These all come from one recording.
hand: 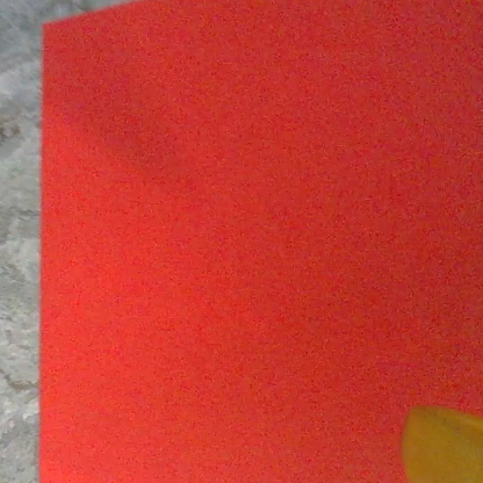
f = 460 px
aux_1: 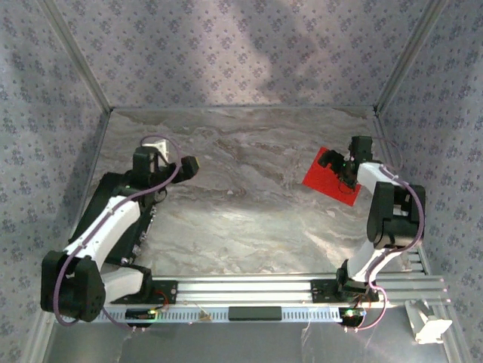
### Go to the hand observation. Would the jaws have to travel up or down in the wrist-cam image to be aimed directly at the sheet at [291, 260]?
up

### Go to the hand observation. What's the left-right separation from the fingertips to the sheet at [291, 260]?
right: 1.2 inches

